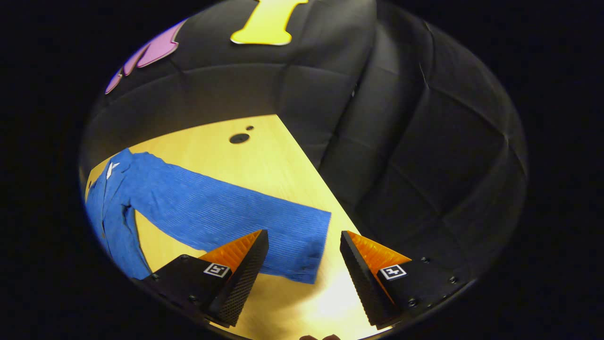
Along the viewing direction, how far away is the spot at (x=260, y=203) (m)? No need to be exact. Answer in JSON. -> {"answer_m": 0.22}
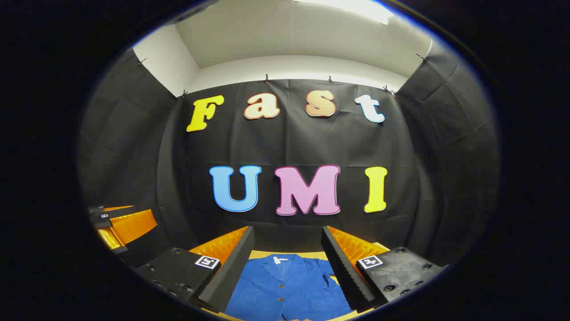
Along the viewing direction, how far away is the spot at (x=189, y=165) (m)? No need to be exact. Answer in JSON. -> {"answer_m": 0.88}
